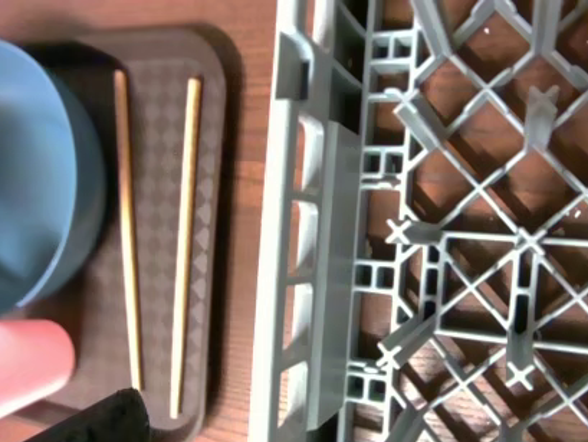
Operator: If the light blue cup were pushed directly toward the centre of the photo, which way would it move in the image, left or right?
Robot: Right.
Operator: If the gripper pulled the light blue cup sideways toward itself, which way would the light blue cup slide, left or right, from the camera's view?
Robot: Right.
